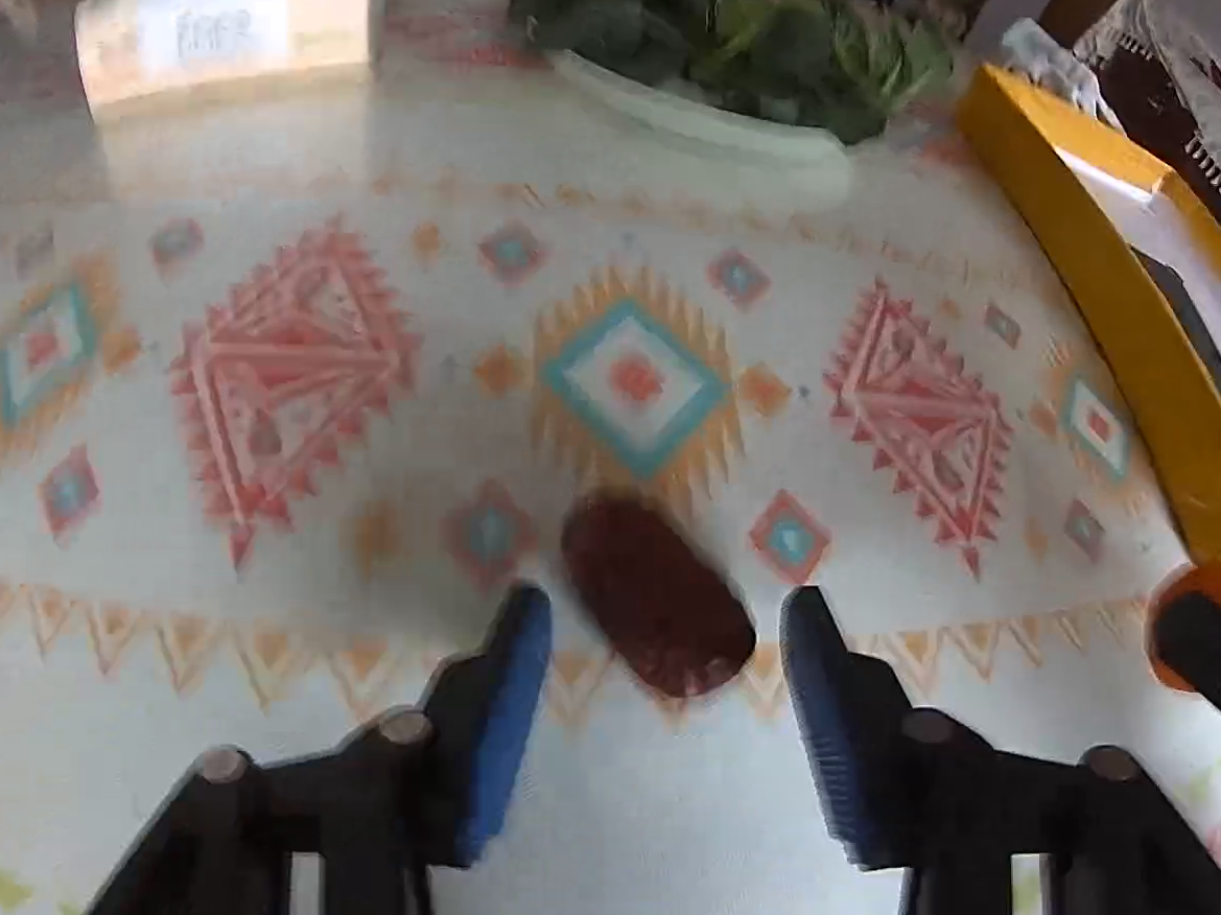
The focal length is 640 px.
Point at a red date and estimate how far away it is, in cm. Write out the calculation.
Position in the image: (656, 593)
Endpoints: (574, 506), (728, 682)
Size in pixels = sqrt((728 - 574)^2 + (682 - 506)^2) = 234 px
Actual size ≈ 4.5 cm
Depth = focal length * actual size / size in pixels = 640 * 4.5 / 234 = 12.3 cm
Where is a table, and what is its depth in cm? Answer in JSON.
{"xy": [358, 567], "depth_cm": 12.3}
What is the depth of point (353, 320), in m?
0.155
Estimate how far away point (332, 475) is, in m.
0.132
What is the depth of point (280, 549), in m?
0.119
